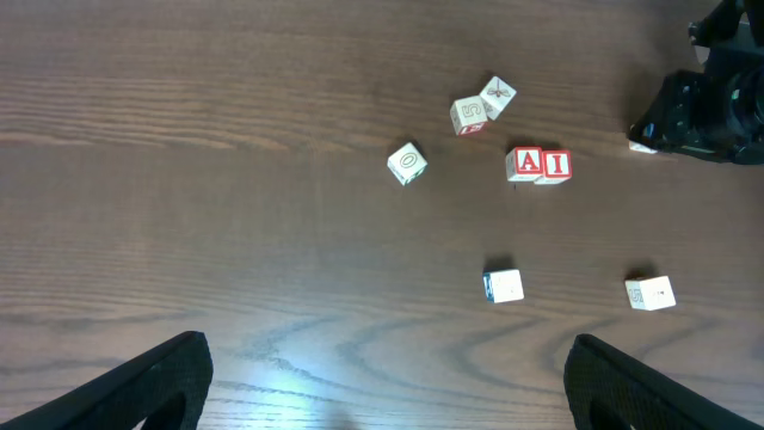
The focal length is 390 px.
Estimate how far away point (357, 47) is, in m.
0.46
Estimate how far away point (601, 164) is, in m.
0.44
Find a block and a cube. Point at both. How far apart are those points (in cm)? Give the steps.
Block: at (651, 294), depth ≈ 39.4 cm
Cube: at (407, 163), depth ≈ 40.6 cm
Difference across the image ≈ 28.4 cm
Depth difference = 40.6 - 39.4 = 1.2 cm
Total distance = √(difference across the image² + depth difference²) = √(28.4² + 1.2²) = 28.4 cm
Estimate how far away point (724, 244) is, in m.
0.43
